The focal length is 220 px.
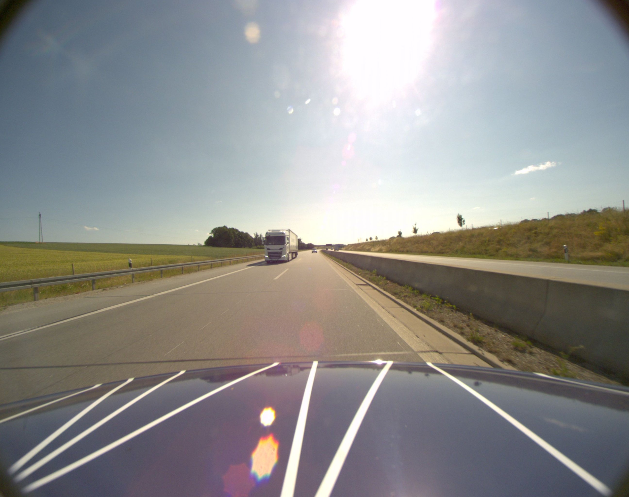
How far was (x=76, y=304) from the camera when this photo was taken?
24.5ft

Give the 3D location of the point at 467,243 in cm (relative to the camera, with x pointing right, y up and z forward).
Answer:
(2005, 100, 2910)

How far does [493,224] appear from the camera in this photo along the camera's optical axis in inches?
1179

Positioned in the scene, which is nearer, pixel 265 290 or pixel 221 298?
pixel 221 298

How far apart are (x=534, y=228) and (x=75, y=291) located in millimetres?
35929

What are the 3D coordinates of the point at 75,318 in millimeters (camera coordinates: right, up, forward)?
(-6379, -1802, 5872)

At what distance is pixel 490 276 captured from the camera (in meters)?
9.28

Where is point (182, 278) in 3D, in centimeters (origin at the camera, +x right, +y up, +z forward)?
(-831, -171, 1379)

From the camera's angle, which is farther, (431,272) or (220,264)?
(220,264)

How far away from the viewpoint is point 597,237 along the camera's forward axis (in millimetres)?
16118

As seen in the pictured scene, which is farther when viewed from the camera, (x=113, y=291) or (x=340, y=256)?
(x=340, y=256)

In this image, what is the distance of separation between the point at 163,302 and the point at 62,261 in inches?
1432

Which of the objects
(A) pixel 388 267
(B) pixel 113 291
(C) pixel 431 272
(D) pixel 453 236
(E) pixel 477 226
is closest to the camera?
(C) pixel 431 272

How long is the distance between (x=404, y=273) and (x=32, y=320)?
35.7 feet

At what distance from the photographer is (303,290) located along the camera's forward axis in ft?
28.7

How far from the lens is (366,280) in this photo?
34.7ft

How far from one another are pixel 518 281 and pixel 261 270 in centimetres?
1513

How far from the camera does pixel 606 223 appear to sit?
16.8m

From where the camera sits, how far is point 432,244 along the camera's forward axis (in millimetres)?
38006

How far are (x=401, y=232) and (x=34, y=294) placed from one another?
77672 mm

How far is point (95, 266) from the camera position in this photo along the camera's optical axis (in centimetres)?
2588

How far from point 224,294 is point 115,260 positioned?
130ft

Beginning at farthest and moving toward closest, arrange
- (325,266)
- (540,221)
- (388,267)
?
(540,221), (325,266), (388,267)
